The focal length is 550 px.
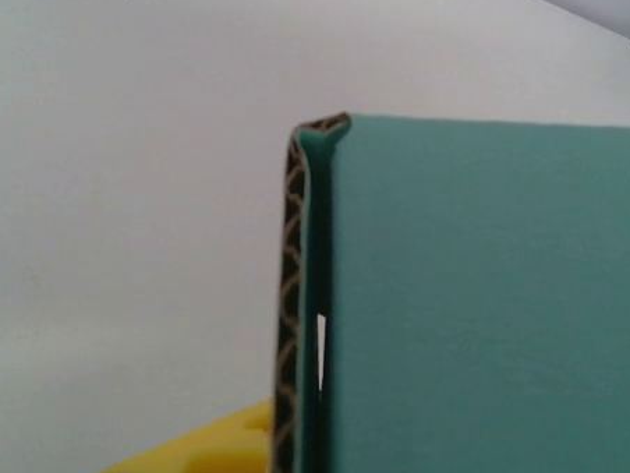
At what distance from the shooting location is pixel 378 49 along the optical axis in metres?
0.38

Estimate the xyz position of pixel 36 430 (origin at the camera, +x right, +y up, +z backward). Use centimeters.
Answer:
(-9.8, -6.8, -19.5)

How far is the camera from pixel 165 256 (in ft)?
0.80

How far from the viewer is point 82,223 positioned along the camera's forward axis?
9.01 inches

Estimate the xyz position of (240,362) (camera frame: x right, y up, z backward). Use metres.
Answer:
(-0.033, -0.056, -0.245)

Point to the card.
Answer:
[533, 342]

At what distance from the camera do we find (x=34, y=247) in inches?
8.46

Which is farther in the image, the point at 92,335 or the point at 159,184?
the point at 159,184

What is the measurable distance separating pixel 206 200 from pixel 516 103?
0.32 metres

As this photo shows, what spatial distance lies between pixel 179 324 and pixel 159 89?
0.390ft

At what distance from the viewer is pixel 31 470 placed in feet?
0.62

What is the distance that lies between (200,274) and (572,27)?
21.48 inches

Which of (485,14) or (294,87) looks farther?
(485,14)

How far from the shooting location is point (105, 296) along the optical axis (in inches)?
8.80

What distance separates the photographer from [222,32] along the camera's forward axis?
0.31 m

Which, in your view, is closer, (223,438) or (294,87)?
(223,438)

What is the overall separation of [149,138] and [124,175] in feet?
0.08

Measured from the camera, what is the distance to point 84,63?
25.5cm
